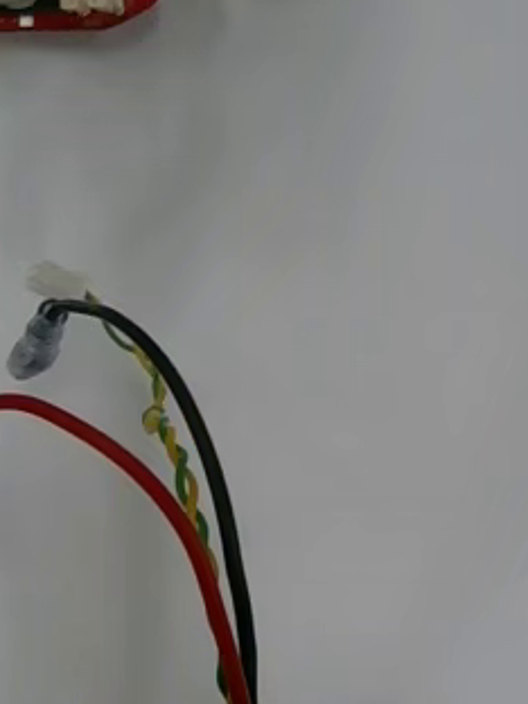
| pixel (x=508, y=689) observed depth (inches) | 7.1 |
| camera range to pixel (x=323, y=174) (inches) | 6.3 |
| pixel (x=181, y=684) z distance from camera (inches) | 7.3 |
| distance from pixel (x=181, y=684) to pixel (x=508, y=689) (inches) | 2.6 |
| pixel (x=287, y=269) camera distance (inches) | 6.5 |
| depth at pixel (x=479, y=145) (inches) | 6.2 |
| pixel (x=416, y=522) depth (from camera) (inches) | 6.9 |
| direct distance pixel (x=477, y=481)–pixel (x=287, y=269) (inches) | 2.1 |
